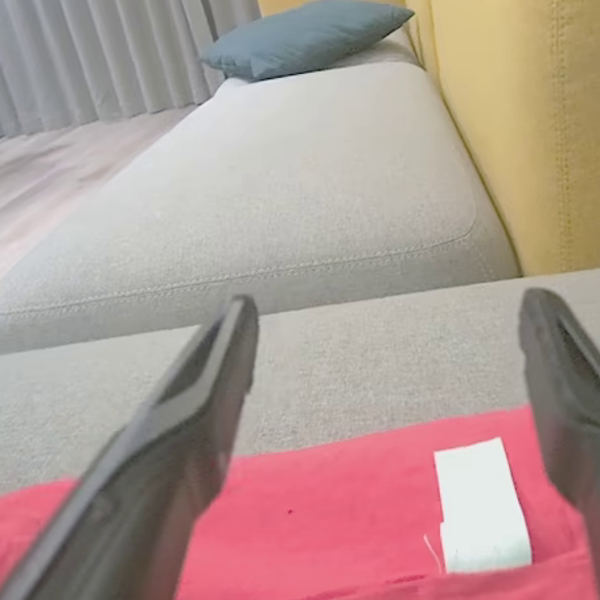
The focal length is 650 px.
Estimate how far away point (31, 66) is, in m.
3.658
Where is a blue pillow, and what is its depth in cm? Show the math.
Location: (300, 38)
Edges: (215, 68), (403, 7)
Size in the image = sqrt((403 - 215)^2 + (68 - 7)^2) = 198 px
Real size: about 53.7 cm
Depth = focal length * real size / size in the image = 650 * 53.7 / 198 = 176.3 cm
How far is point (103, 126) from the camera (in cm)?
355.5
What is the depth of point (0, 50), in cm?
362.5
